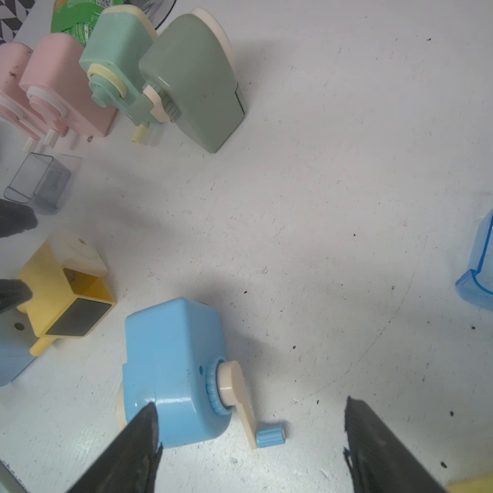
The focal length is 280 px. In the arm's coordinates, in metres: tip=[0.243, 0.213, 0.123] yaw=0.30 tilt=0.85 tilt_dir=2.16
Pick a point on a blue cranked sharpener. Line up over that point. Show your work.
Blue cranked sharpener: pixel (178, 372)
Going straight down, the gripper lands at: (281, 383)
Gap right in the image ≈ -0.054 m
Gap up in the image ≈ 0.007 m
Image right, in the arm's axes = (cos(yaw), sin(yaw)) = (cos(0.30), sin(0.30)) = (0.955, 0.296)
Image up, in the arm's axes = (-sin(yaw), cos(yaw)) = (-0.296, 0.955)
Move = gap right × image right + gap up × image up = -0.054 × (0.955, 0.296) + 0.007 × (-0.296, 0.955) = (-0.054, -0.009) m
New position = tip + move = (0.243, 0.213) + (-0.054, -0.009) = (0.189, 0.204) m
Distance to move = √((-0.054)² + (-0.009)²) = 0.055 m
Lined up already (within 0.02 m)? 0.055 ≥ 0.02, so no
